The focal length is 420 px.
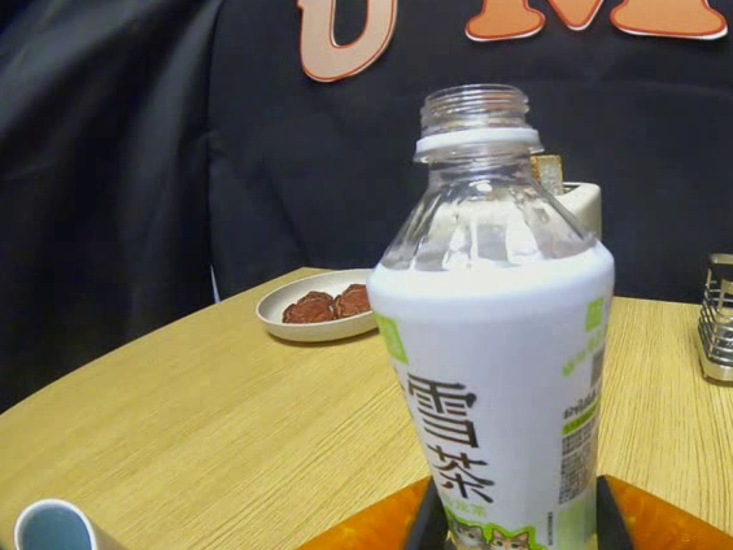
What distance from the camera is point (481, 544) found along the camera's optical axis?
3.78 inches

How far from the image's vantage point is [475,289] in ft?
0.240

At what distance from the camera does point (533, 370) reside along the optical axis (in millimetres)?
74

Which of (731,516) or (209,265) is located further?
(209,265)

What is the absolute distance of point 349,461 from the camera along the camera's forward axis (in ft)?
0.789

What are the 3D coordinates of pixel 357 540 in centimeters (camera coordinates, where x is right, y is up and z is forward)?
(-1.0, -8.4, 10.0)

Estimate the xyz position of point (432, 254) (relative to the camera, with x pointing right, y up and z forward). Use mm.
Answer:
(13, 4, 82)

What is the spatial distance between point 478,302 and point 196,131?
1106 millimetres

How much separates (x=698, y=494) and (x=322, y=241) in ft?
2.546

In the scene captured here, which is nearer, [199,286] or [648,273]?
[648,273]

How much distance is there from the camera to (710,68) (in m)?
0.304

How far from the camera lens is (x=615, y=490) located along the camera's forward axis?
0.101 metres

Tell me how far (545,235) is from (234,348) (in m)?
0.416

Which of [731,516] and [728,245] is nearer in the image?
[731,516]

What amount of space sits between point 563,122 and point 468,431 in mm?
494

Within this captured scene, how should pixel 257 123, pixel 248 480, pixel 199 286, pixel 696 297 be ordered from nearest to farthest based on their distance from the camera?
1. pixel 248 480
2. pixel 696 297
3. pixel 257 123
4. pixel 199 286

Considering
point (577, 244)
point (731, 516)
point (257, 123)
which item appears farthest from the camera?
point (257, 123)

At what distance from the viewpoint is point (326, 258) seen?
33.61 inches

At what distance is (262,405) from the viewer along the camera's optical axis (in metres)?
0.323

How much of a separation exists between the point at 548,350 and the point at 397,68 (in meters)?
0.657

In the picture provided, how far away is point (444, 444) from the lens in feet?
0.295

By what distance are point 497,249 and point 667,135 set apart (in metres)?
0.454

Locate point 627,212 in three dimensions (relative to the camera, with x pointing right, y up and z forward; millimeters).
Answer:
(299, 93, 428)
